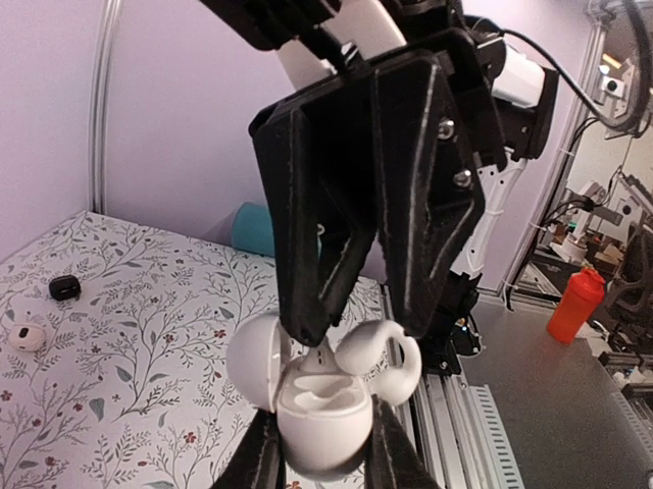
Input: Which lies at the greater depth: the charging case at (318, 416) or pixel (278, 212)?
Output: Pixel (278, 212)
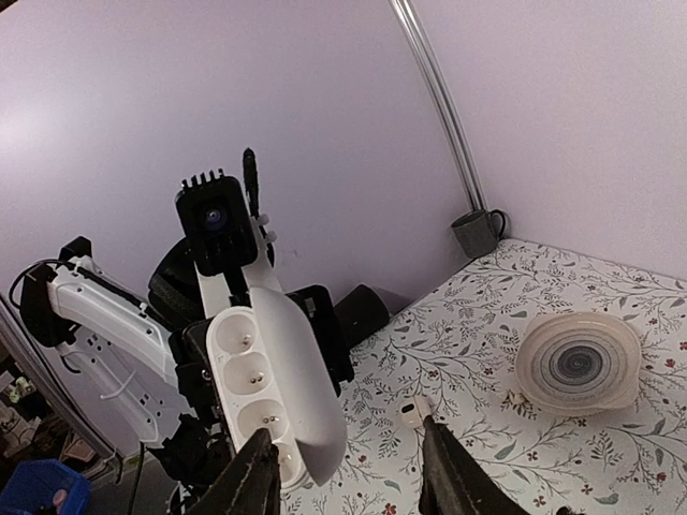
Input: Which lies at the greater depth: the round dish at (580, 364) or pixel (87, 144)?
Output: Pixel (87, 144)
